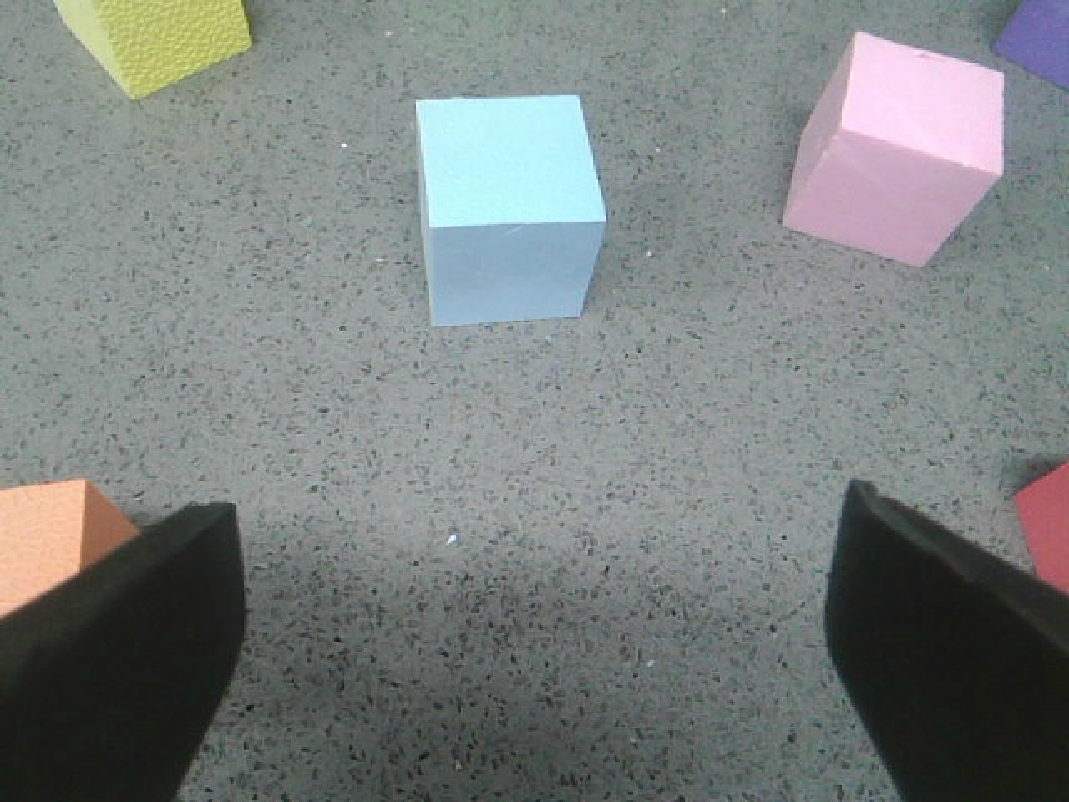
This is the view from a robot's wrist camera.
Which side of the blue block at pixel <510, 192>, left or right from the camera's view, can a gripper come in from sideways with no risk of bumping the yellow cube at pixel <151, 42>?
Right.
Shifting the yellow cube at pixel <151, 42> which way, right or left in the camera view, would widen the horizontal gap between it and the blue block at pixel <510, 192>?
Left.
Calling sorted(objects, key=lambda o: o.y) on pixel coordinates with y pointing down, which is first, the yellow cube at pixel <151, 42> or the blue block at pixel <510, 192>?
The yellow cube.
